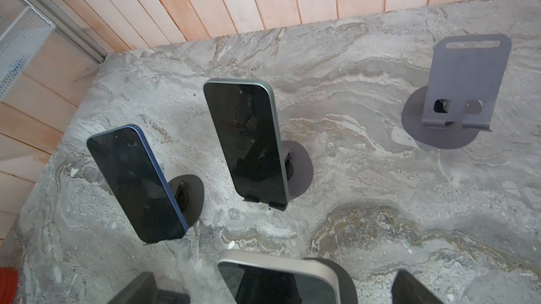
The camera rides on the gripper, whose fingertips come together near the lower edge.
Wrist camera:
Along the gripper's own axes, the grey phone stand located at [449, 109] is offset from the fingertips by 6.9 inches right, 0.3 inches up and 7.0 inches forward.
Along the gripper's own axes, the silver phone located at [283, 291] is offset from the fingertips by 0.1 inches right, 1.8 inches down and 1.1 inches forward.
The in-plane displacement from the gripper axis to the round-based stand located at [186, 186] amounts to 5.6 inches left and 5.3 inches down.
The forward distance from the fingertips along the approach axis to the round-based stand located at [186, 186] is 9.9 inches.
